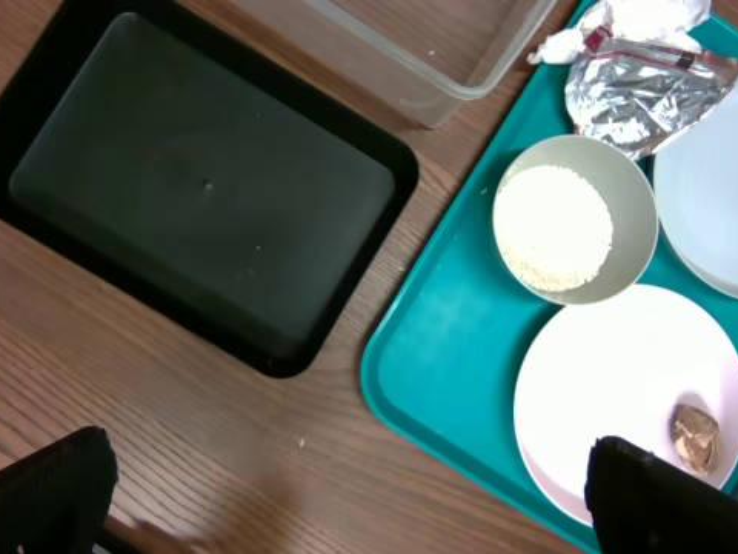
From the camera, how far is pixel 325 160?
0.379 metres

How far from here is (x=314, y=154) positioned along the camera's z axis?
0.378 meters

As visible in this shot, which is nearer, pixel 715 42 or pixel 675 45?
pixel 675 45

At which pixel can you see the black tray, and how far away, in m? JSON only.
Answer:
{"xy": [199, 183], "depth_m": 0.369}

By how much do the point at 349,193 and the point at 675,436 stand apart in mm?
313

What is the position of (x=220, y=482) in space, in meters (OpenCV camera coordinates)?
(-0.111, 0.153, 0.366)

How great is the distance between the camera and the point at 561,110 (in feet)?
1.309

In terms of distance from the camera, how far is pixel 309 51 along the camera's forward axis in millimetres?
375

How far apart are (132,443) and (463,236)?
292mm

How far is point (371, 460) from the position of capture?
379mm

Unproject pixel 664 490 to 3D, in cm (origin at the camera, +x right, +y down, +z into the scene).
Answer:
(4.4, 3.2, 7.5)

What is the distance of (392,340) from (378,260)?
0.062 metres

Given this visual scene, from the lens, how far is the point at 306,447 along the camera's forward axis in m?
0.374

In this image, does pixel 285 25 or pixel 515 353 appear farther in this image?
pixel 515 353

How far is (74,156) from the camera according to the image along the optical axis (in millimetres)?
360

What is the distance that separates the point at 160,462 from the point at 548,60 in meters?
0.415

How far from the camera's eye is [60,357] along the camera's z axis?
356 mm

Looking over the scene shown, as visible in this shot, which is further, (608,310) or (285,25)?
(608,310)
